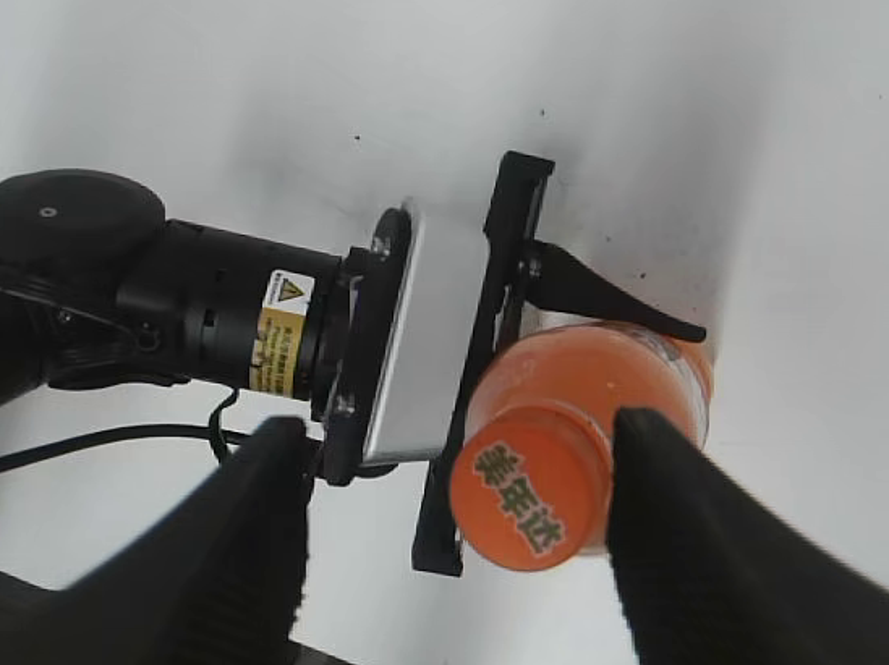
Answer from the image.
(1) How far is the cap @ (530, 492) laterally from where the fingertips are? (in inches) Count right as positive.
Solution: 0.5
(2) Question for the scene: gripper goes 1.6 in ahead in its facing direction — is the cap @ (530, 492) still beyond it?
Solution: No
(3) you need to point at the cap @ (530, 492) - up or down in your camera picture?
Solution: down
